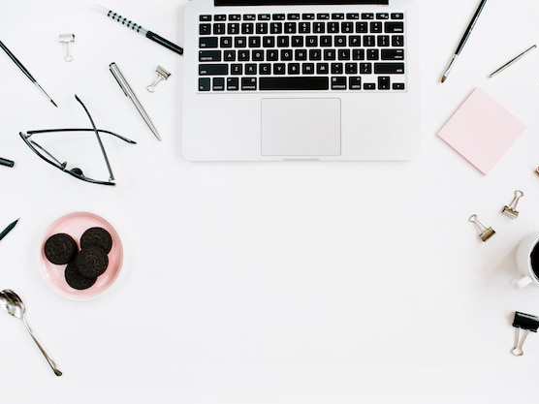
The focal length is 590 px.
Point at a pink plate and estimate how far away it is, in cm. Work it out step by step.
Location: (76, 233)
Edges: (76, 299), (84, 212)
Span in the image = sqrt((84 - 76)^2 + (299 - 212)^2) = 87 px
Physical span: about 11.6 cm
Depth = focal length * physical span / span in the image = 590 * 11.6 / 87 = 78.7 cm
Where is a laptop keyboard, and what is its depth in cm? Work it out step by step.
Location: (302, 51)
Edges: (200, 53), (405, 51)
Span in the image = sqrt((405 - 200)^2 + (53 - 51)^2) = 205 px
Physical span: about 26.8 cm
Depth = focal length * physical span / span in the image = 590 * 26.8 / 205 = 77.1 cm
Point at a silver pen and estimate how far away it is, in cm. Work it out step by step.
Location: (132, 96)
Edges: (110, 63), (159, 139)
Span in the image = sqrt((159 - 110)^2 + (139 - 63)^2) = 90 px
Physical span: about 12.3 cm
Depth = focal length * physical span / span in the image = 590 * 12.3 / 90 = 80.6 cm
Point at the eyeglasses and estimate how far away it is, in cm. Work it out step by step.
Location: (64, 163)
Edges: (21, 138), (135, 143)
Span in the image = sqrt((135 - 21)^2 + (143 - 138)^2) = 114 px
Physical span: about 15.3 cm
Depth = focal length * physical span / span in the image = 590 * 15.3 / 114 = 79.2 cm
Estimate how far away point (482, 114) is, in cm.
77.9
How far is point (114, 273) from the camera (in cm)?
77.5
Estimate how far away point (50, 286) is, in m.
0.764
